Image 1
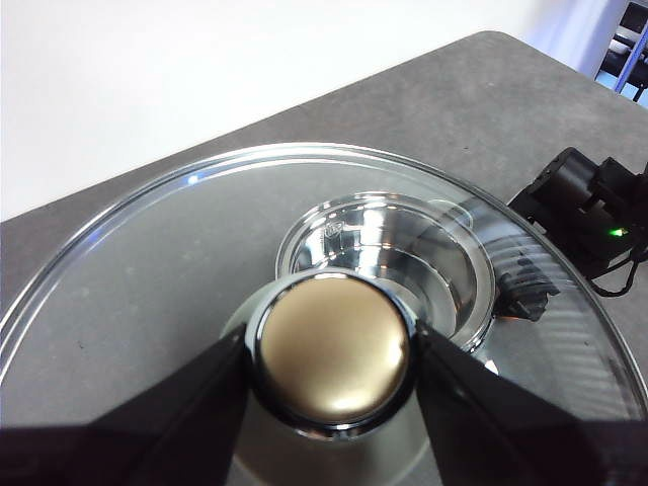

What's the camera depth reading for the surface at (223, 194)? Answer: 61.5 cm.
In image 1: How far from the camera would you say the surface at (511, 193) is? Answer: 75.4 cm.
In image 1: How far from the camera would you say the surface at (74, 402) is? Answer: 52.7 cm.
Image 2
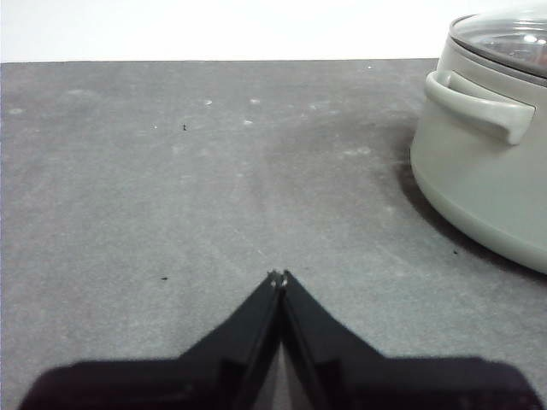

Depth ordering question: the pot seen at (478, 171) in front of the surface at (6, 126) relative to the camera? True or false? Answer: True.
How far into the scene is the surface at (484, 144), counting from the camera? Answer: 25.3 cm.
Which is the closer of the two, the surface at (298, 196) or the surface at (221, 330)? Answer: The surface at (221, 330).
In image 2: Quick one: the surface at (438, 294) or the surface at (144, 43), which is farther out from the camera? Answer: The surface at (144, 43).
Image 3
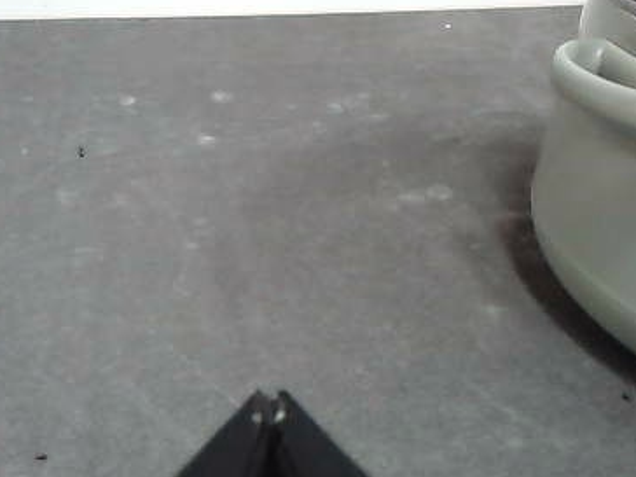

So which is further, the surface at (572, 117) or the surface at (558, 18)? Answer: The surface at (558, 18).
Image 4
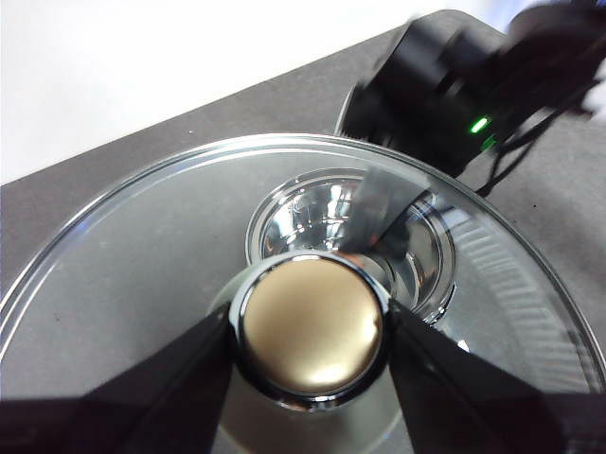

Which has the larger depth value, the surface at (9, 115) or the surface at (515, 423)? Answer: The surface at (9, 115).
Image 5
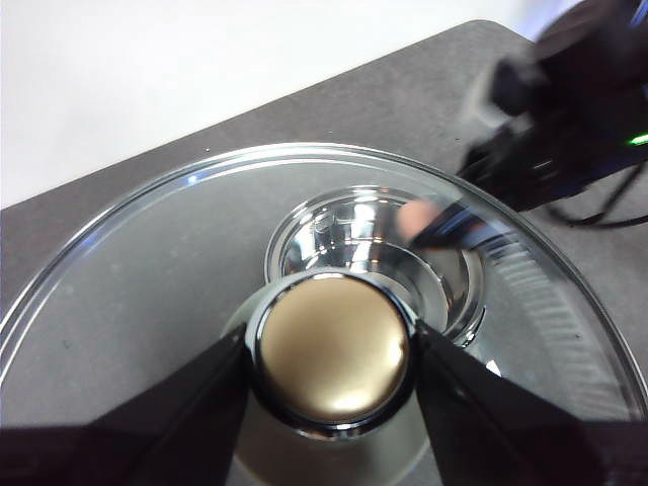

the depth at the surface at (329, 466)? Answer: 12.0 cm.
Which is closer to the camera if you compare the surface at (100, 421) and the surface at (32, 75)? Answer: The surface at (100, 421).
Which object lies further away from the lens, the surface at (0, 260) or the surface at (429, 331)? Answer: The surface at (0, 260).
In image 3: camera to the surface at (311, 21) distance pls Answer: 70.9 cm.
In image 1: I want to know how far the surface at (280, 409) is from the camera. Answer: 10.4 cm.
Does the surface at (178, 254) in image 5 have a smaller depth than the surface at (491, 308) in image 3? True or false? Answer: False.
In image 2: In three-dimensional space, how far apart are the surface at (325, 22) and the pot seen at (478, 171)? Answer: 52.6 cm.
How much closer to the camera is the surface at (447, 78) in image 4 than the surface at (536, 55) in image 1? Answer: 74.3 cm.
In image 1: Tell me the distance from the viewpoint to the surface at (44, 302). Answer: 17.9 cm.
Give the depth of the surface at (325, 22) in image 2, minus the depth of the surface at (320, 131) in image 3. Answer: 17.8 cm.
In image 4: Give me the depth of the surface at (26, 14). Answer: 55.8 cm.
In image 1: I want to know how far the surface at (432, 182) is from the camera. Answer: 23.8 cm.
